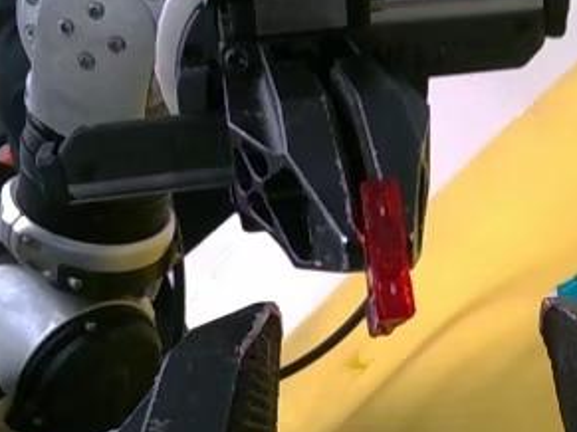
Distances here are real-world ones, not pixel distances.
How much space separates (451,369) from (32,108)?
22.0cm

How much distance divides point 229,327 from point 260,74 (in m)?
0.09

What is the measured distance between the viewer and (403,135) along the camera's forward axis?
0.13 m

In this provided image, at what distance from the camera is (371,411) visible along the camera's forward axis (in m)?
0.38

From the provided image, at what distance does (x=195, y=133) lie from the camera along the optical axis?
0.599 ft

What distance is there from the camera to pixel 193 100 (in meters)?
0.19

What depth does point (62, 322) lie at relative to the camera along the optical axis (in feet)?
0.98

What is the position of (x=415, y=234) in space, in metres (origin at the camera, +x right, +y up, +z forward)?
(0.019, -0.003, 0.115)

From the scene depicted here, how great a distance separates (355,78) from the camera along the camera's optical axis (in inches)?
5.96

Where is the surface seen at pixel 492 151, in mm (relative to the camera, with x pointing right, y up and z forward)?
(129, 40, 483)

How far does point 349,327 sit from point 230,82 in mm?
279

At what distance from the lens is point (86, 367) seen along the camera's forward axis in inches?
11.96

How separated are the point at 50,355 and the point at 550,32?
0.21m

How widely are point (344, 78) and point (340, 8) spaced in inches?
1.01

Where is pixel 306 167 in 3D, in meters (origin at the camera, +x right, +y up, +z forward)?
(0.003, 0.008, 0.128)

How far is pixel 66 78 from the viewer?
262 millimetres

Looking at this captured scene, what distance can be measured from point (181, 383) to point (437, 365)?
31.7 centimetres

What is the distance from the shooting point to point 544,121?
47.3 centimetres
